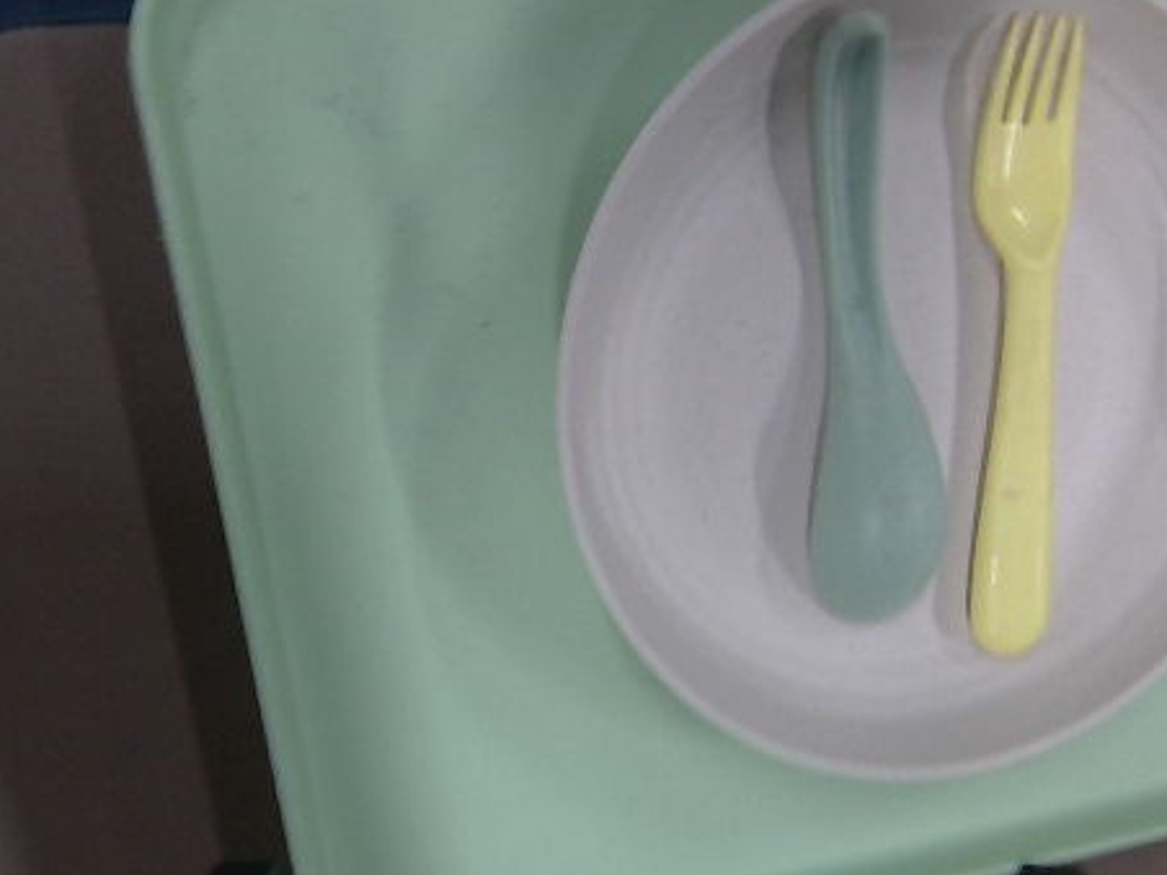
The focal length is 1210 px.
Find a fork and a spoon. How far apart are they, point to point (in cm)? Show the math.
Fork: pixel (1026, 130), depth ≈ 29.0 cm
Spoon: pixel (879, 481), depth ≈ 30.9 cm
Offset in the image plane ≈ 9.0 cm
Depth offset = 30.9 − 29.0 = 1.9 cm
Straight-line distance = √(offset in the image plane² + depth offset²) = √(9.0² + 1.9²) = 9.2 cm
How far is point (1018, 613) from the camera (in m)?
0.321
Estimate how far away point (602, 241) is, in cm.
27.6
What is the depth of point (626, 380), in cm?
28.7
